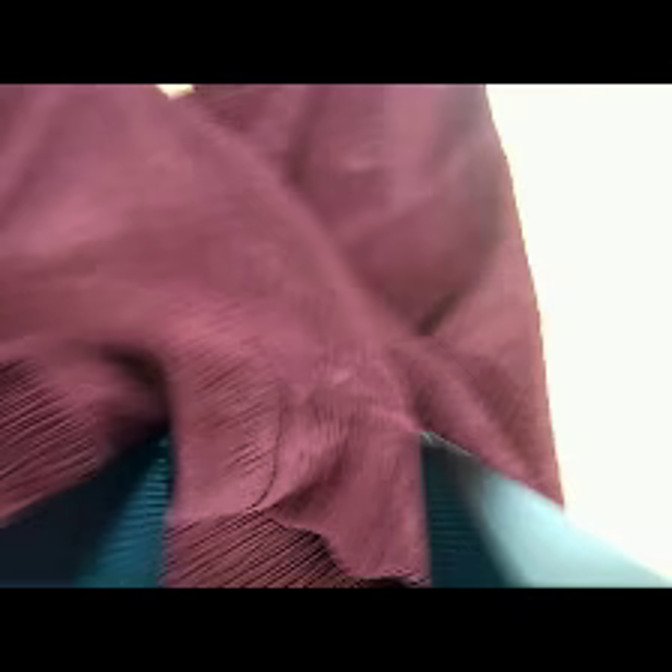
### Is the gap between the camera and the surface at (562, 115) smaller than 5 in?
No

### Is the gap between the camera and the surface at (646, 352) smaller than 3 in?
No

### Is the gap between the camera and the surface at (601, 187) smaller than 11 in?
Yes

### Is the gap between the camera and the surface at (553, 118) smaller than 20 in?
Yes

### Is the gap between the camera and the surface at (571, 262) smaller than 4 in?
No

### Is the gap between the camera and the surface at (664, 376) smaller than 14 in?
Yes

